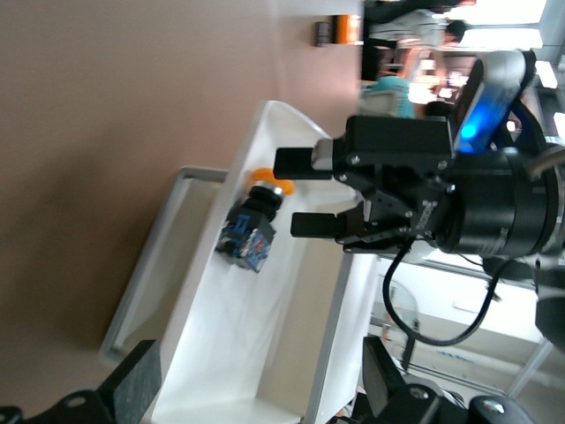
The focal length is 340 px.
Input: Need to know the nearer one: the point at (30, 56) or the point at (324, 278). Reply in plain English.
Output: The point at (30, 56) is closest.
Input: Need to know the nearer one: the point at (259, 139) or the point at (157, 223). Reply in plain English.
Output: The point at (259, 139) is closest.
Input: Need to know the nearer one: the point at (211, 152) or the point at (5, 116). Reply in plain English.
Output: The point at (5, 116) is closest.
Input: So how far is the point at (324, 278) from the point at (211, 152) in centimetres? Reply in plain English.
Output: About 30.6cm, straight-line.
Input: For this image, determine the depth of the point at (23, 219). Measure in centimetres. Reply in plain English.
Output: It's 33.1cm away.
Input: Could you tell me how far apart the point at (30, 56) and the point at (23, 219) really are in centimetres? Reply in plain English.
Output: Just about 15.2cm.
